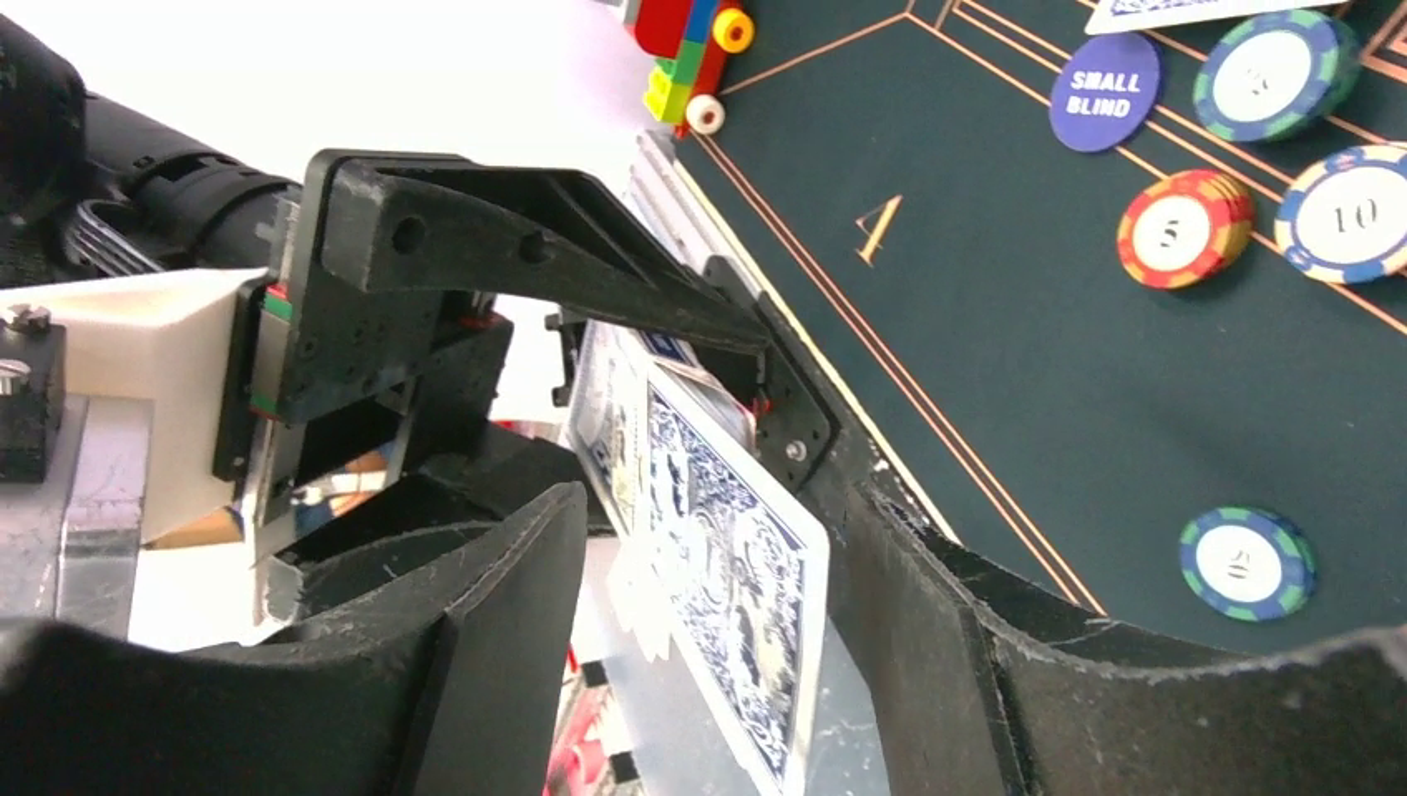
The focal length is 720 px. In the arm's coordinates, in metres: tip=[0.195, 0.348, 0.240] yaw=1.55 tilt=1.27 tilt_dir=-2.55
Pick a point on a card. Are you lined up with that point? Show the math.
Card: pixel (720, 548)
Where the gripper would land if it went straight down: (707, 535)
Offset right in the image ≈ 0.009 m
Offset up in the image ≈ -0.002 m
Image right, in the arm's axes = (cos(yaw), sin(yaw)) = (cos(1.55), sin(1.55)) = (0.021, 1.000)
Image up, in the arm's axes = (-sin(yaw), cos(yaw)) = (-1.000, 0.021)
Move = offset right · image right + offset up · image up = 0.009 · (0.021, 1.000) + (-0.002) · (-1.000, 0.021) = (0.002, 0.009) m
Target = tip + move = (0.195, 0.348) + (0.002, 0.009) = (0.197, 0.357) m
Length of the move = √(0.002² + 0.009²) = 0.009 m
Lined up (within 0.02 m)? 0.009 < 0.02, so yes
